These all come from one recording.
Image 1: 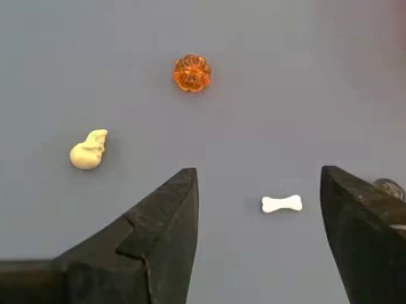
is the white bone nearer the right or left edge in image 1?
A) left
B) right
B)
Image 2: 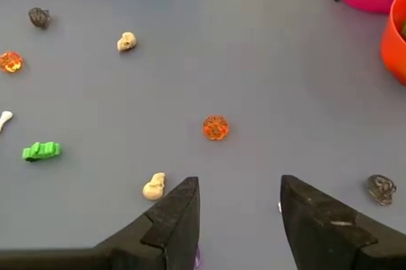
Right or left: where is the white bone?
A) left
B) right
A)
